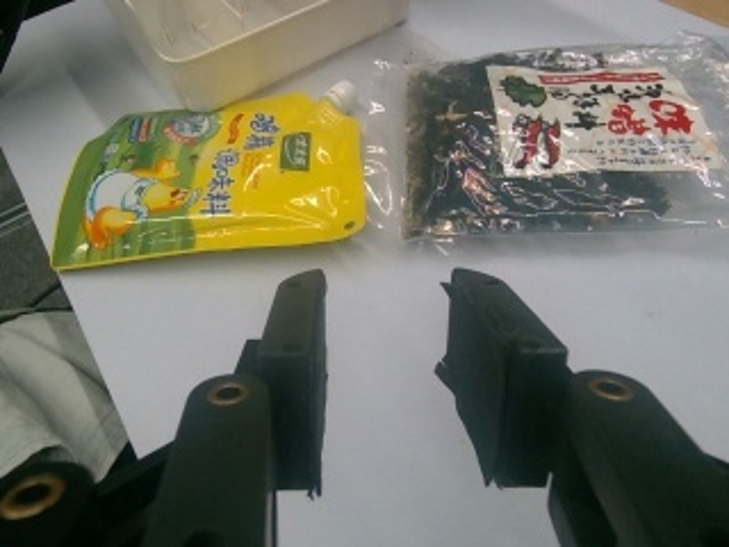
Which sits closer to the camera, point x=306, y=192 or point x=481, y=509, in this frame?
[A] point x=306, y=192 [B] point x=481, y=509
[B]
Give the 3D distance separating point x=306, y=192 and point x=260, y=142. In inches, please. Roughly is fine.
2 inches
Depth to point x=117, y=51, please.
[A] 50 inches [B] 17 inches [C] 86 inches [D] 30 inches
[B]
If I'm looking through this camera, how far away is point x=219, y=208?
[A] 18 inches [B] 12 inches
[B]
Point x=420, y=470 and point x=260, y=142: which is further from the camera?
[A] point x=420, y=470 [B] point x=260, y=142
[B]
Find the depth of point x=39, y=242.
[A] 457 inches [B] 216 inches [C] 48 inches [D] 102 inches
[C]
